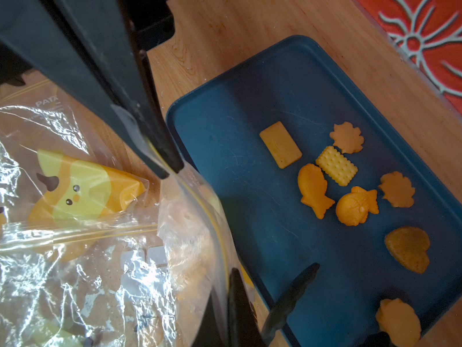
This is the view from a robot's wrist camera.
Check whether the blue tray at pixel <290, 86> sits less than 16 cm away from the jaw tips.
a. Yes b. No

b

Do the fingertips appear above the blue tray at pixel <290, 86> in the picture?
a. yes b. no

b

